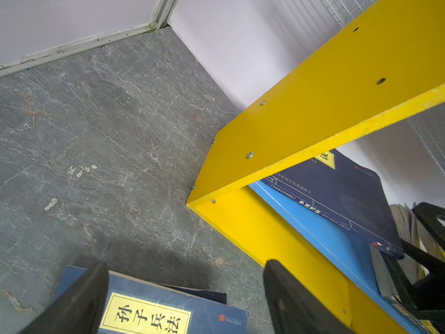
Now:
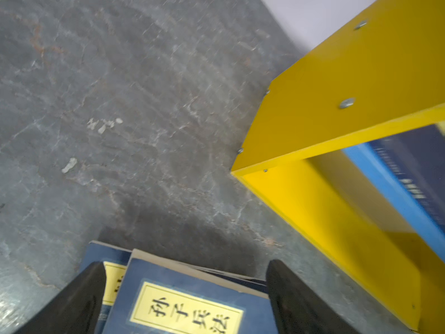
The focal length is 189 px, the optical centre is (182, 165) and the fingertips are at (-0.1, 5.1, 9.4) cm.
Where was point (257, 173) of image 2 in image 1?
[206, 204]
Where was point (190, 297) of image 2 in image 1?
[149, 303]
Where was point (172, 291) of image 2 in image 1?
[134, 299]
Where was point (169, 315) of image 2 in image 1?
[132, 320]
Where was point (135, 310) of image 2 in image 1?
[104, 318]
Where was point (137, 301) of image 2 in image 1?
[106, 310]
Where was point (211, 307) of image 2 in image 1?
[166, 311]
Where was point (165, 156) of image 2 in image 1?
[132, 194]
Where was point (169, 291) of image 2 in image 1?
[132, 299]
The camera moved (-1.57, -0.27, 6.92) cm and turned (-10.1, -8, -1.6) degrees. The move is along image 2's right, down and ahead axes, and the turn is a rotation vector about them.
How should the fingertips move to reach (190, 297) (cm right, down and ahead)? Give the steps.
Same point in image 1: (149, 303)
Lens distortion: small
With the camera's turn undone = (149, 303) rotated by (10.1, 8, 1.6) degrees = (175, 255)
Parallax in y = 255 − 297 = -42 px
Pixels from centre = 255 − 165 = 90 px
Depth = (focal length × move down − pixels from centre × move ahead) / parallax = (189 × (-0.27) − 90 × 6.92) / (-42) = (-51.03 − 622.8) / (-42) = -673.83 / (-42) = 16.0 cm
Right of the camera ≈ 0.7 cm
Down from the camera ≈ 10.4 cm
From the fingertips = (right, down, depth) − fingertips = (0.7, 10.4, 16.0) − (-0.1, 5.1, 9.4) = (0.8, 5.3, 6.6) cm
Would closing now pinch that exact spot? no
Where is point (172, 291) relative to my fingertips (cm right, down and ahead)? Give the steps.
Same point in image 1: (134, 299)
Lens distortion: small
With the camera's turn undone = (134, 299) rotated by (10.1, 8, 1.6) degrees = (162, 251)
Parallax in y = 251 − 291 = -40 px
Pixels from centre = 251 − 165 = 86 px
Depth = (focal length × move down − pixels from centre × move ahead) / parallax = (189 × (-0.27) − 86 × 6.92) / (-40) = (-51.03 − 595.12) / (-40) = -646.15 / (-40) = 16.2 cm
Right of the camera ≈ -0.9 cm
Down from the camera ≈ 10.1 cm
From the fingertips = (right, down, depth) − fingertips = (-0.9, 10.1, 16.2) − (-0.1, 5.1, 9.4) = (-0.8, 5.0, 6.8) cm
Would closing now pinch that exact spot? no
